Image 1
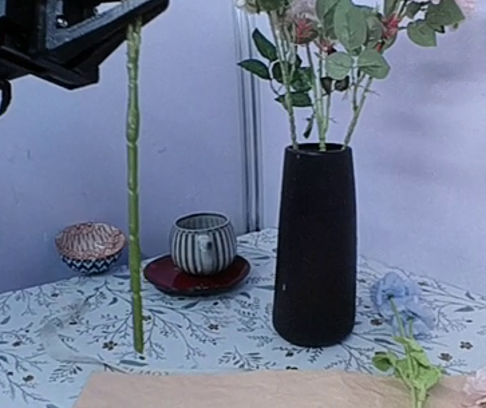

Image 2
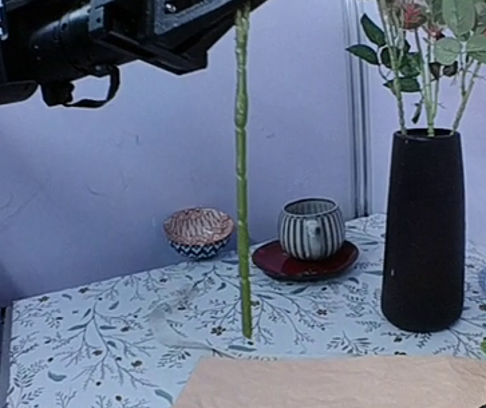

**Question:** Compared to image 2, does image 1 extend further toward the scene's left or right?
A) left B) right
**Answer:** B) right

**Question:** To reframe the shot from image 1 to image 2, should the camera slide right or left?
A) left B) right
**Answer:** A) left

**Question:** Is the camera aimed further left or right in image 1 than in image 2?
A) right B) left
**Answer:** A) right

